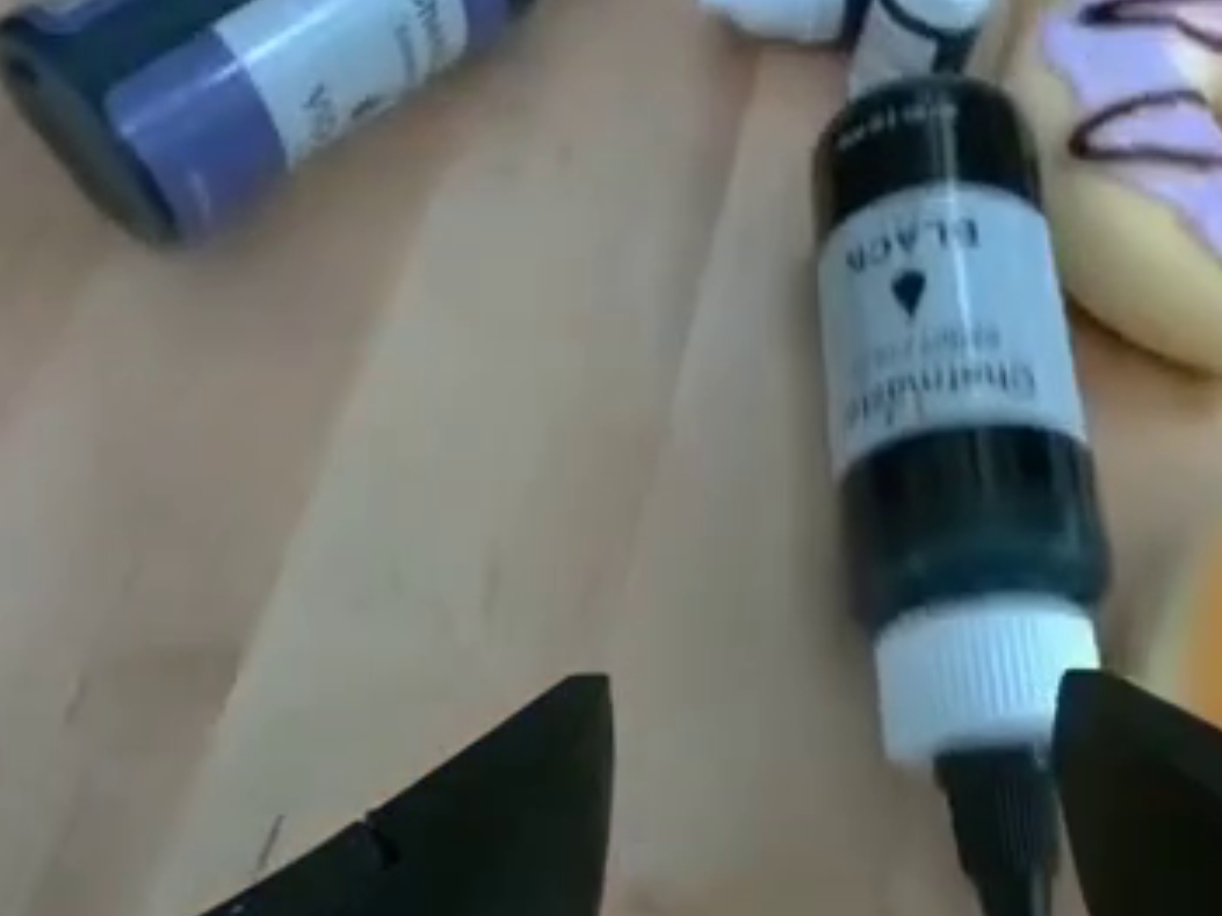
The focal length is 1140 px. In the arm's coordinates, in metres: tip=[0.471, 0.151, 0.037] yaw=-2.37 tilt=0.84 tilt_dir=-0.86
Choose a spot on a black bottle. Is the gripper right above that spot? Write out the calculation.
Black bottle: at (952, 447)
Going straight down, the gripper lands at: (808, 834)
Error right in the image ≈ 0.014 m
Error up in the image ≈ 0.040 m
Image right, in the arm's axes = (cos(yaw), sin(yaw)) = (cos(-2.37), sin(-2.37)) = (-0.717, -0.697)
Image up, in the arm's axes = (-sin(yaw), cos(yaw)) = (0.697, -0.717)
Move = error right × image right + error up × image up = 0.014 × (-0.717, -0.697) + 0.040 × (0.697, -0.717) = (0.018, -0.038) m
New position = tip + move = (0.471, 0.151) + (0.018, -0.038) = (0.489, 0.113) m
Length of the move = √(0.018² + (-0.038)²) = 0.042 m
Lined up (within 0.02 m)? 0.042 ≥ 0.02, so no
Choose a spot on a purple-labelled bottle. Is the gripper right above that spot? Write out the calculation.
Purple-labelled bottle: at (290, 64)
Going straight down, the gripper lands at: (808, 834)
Error right in the image ≈ -0.076 m
Error up in the image ≈ 0.096 m
Image right, in the arm's axes = (cos(yaw), sin(yaw)) = (cos(-2.37), sin(-2.37)) = (-0.717, -0.697)
Image up, in the arm's axes = (-sin(yaw), cos(yaw)) = (0.697, -0.717)
Move = error right × image right + error up × image up = -0.076 × (-0.717, -0.697) + 0.096 × (0.697, -0.717) = (0.121, -0.016) m
New position = tip + move = (0.471, 0.151) + (0.121, -0.016) = (0.592, 0.135) m
Length of the move = √(0.121² + (-0.016)²) = 0.122 m
Lined up (within 0.02 m)? 0.122 ≥ 0.02, so no
